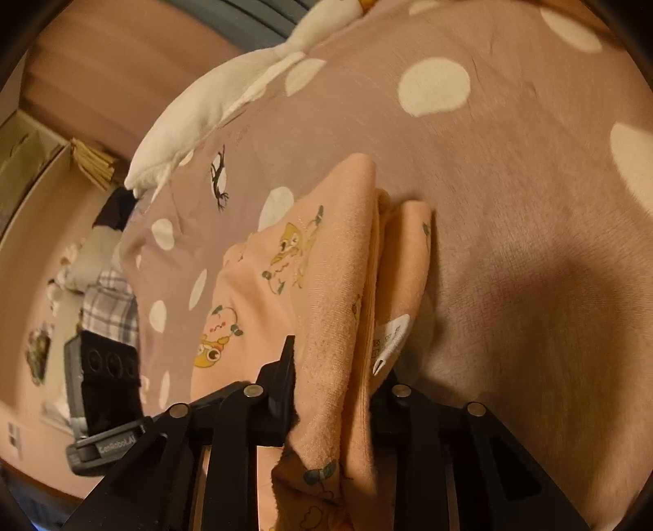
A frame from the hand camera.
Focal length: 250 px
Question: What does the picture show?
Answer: A black gripper holds a peach-orange patterned cloth over a brownish-pink bedspread with pale dots, with a dark device and other items in the background.

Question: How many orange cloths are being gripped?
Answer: One orange cloth is being gripped.

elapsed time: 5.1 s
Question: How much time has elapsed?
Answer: The elapsed time is 5.1 s.

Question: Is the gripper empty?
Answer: No, the gripper is not empty.

Question: What's the distance to the surface at column 486, row 188 from the camera position? Reply in plain English.
Answer: The camera is separated from the surface at column 486, row 188 by 102 millimeters.

Question: Which is nearest the camera out of the spot near column 212, row 106 and the surface at column 355, row 268? Reply in plain English.
Answer: Depth-wise, of the spot near column 212, row 106 and the surface at column 355, row 268, the nearer is the surface at column 355, row 268.

Question: What's the distance from my viewpoint to the surface at column 354, row 123? Reply in plain English.
Answer: From the viewpoint of this photo, the surface at column 354, row 123 is 191 millimeters away.

Question: Distance from the spot near column 212, row 106 to the surface at column 486, row 112? Reply in plain English.
Answer: The distance of the surface at column 486, row 112 from the spot near column 212, row 106 is about 512 millimeters.

